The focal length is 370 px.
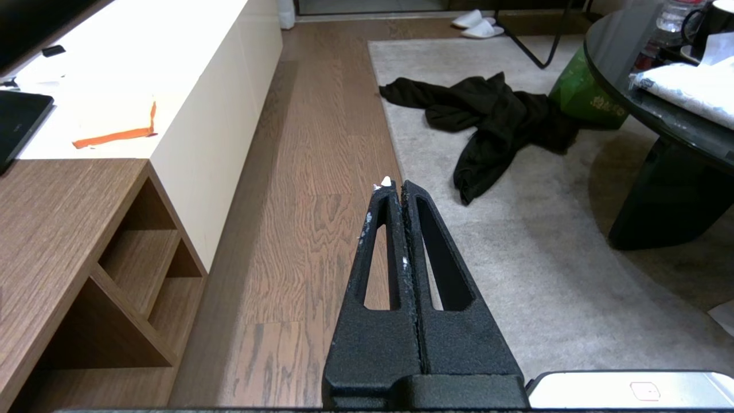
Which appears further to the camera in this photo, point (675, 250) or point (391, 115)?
point (391, 115)

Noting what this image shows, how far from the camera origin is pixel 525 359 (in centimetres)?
72.4

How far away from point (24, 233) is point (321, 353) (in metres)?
0.500

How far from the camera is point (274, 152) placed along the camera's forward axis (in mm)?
1194

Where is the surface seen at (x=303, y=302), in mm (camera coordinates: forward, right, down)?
(817, -135, 192)

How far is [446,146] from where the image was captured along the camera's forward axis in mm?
1213

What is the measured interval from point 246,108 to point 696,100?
0.926 meters

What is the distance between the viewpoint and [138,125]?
1.802ft

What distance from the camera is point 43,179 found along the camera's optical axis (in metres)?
0.477

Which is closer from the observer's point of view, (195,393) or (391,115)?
(195,393)

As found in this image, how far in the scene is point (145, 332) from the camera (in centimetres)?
51.7

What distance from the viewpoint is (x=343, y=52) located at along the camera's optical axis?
5.719ft

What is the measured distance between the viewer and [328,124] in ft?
4.311

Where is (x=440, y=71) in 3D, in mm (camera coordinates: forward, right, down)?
(1601, 323, -608)

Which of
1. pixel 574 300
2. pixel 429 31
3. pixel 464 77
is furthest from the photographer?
pixel 429 31

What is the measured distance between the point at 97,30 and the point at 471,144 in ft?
3.242

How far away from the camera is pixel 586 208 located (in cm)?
101.4

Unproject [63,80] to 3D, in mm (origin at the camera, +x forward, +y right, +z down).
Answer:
(641, -516, -229)

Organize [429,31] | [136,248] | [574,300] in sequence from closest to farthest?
[136,248] → [574,300] → [429,31]

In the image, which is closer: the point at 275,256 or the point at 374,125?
the point at 275,256

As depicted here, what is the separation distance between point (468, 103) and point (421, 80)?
372 millimetres

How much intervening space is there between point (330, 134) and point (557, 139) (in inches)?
29.28

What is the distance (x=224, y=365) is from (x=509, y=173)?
0.904m
